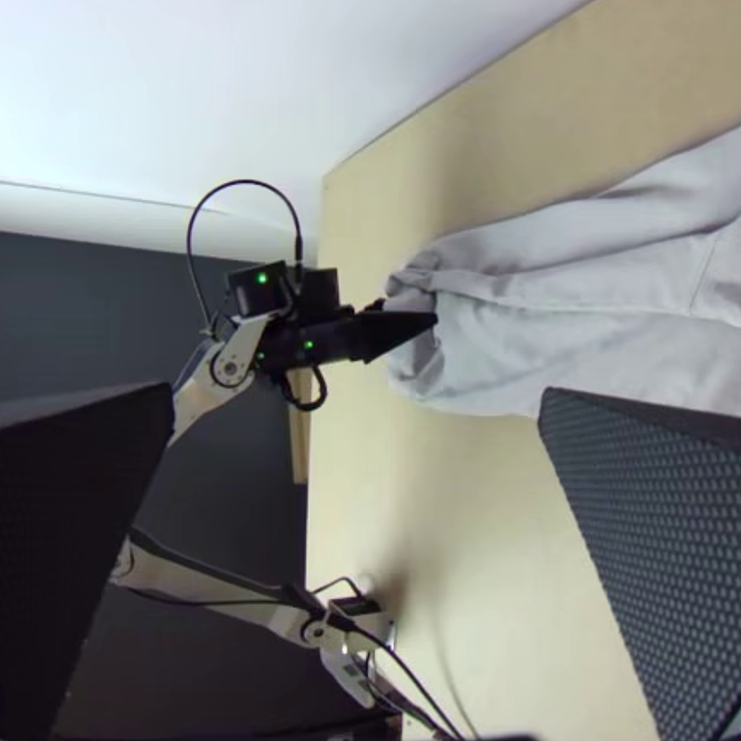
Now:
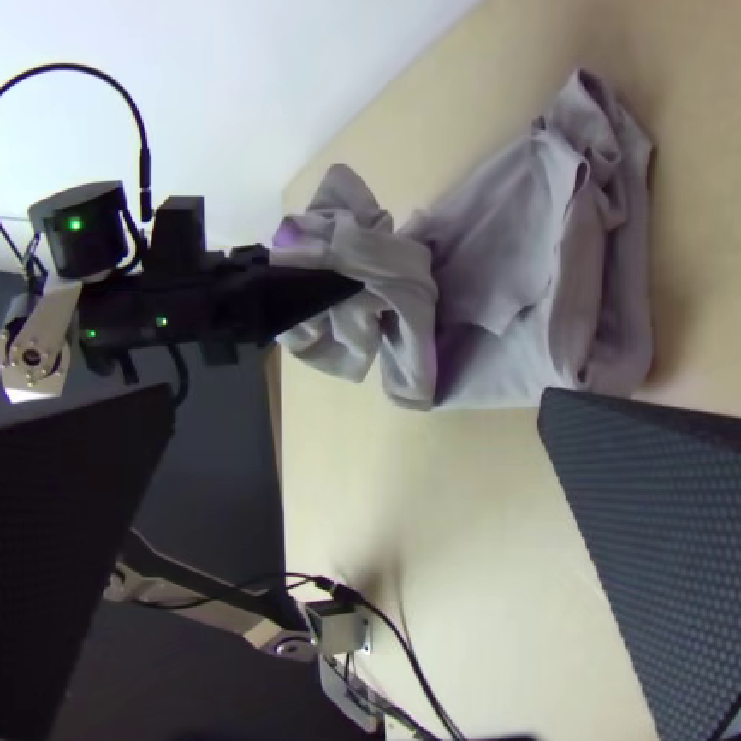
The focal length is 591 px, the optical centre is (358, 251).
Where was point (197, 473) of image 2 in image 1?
[213, 443]
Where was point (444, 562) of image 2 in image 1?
[478, 577]
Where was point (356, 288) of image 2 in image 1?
[433, 322]
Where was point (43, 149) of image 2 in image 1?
[79, 126]
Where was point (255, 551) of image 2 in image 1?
[266, 523]
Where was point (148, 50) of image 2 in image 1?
[199, 39]
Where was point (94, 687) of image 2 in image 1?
[100, 652]
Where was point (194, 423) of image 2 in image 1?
hidden
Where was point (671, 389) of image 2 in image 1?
hidden
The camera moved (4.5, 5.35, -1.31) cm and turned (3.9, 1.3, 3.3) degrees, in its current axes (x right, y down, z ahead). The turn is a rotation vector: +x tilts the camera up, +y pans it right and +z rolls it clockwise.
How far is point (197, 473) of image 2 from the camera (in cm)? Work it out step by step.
Same point in image 1: (213, 443)
Lens distortion: too large to triangulate
Estimated depth ≈ 171.3 cm
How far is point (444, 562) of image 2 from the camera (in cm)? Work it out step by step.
Same point in image 1: (478, 577)
Lens distortion: too large to triangulate
Estimated depth ≈ 50.9 cm
